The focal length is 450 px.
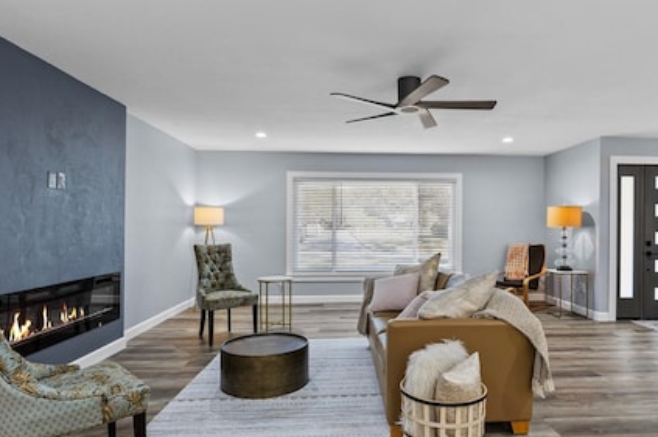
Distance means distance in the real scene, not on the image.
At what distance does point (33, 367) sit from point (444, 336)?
2161 millimetres

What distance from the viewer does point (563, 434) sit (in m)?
2.60

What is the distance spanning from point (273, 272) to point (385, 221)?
80.8 inches

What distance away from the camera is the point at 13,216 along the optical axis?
11.1 ft

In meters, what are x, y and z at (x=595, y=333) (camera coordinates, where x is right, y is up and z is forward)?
(3.17, -1.37, 5.06)

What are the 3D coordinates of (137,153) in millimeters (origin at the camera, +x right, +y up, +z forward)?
(-2134, 733, 5462)

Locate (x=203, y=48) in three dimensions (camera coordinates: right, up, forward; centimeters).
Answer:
(-85, 116, 328)

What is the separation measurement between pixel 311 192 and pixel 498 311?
17.4 ft

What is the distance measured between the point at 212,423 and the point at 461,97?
3336mm

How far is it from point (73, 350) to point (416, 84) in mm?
3576

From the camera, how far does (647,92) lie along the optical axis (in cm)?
384

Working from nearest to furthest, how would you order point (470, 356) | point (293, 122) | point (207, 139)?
1. point (470, 356)
2. point (293, 122)
3. point (207, 139)

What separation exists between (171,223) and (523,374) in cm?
523

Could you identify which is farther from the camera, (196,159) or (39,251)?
(196,159)

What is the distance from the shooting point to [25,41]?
132 inches

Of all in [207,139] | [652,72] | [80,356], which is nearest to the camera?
[652,72]

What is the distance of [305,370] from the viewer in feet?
11.5

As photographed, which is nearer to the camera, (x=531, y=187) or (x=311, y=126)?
(x=311, y=126)

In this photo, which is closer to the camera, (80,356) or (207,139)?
(80,356)

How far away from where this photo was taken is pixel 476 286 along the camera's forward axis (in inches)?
109

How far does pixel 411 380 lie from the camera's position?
7.49 ft

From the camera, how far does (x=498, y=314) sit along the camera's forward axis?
2609 mm

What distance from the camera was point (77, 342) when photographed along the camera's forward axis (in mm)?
4092
